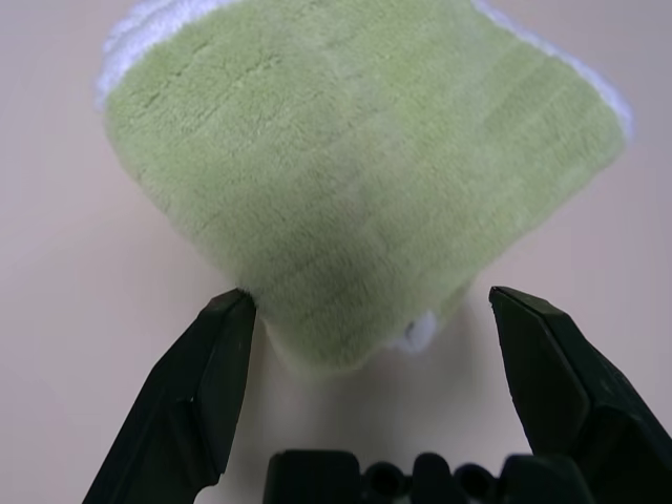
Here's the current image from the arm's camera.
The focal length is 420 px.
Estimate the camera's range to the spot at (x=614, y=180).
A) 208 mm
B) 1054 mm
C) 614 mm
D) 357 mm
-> A)
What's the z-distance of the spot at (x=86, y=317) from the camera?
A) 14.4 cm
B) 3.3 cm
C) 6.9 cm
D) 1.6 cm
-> A)
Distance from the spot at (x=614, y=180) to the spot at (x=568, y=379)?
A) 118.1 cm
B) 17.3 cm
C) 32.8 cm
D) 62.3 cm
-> B)
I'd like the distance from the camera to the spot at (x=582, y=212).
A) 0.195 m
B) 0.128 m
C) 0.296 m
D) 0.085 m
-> A)
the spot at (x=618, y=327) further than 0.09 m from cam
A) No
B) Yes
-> B)
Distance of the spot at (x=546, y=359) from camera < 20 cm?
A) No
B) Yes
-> B)
